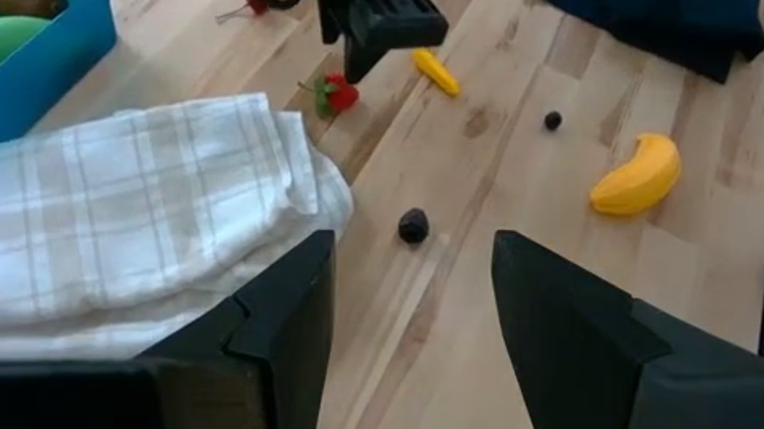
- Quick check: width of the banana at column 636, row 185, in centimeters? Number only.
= 3.6
